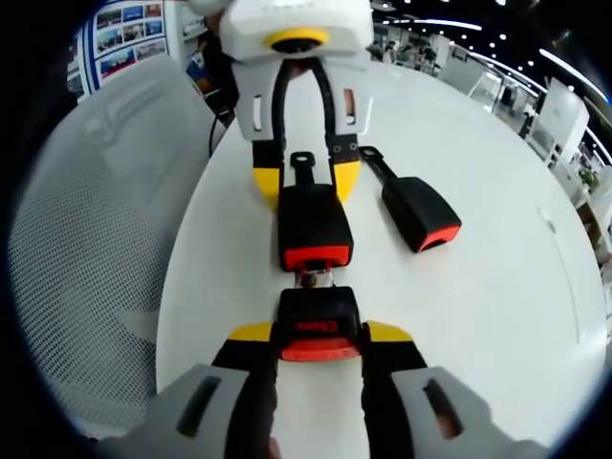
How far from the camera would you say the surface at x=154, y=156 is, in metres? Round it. 0.17 m
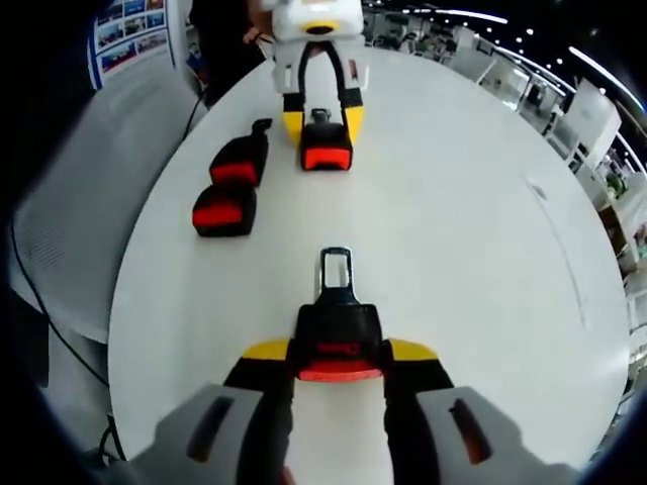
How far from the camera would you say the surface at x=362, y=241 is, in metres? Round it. 0.17 m
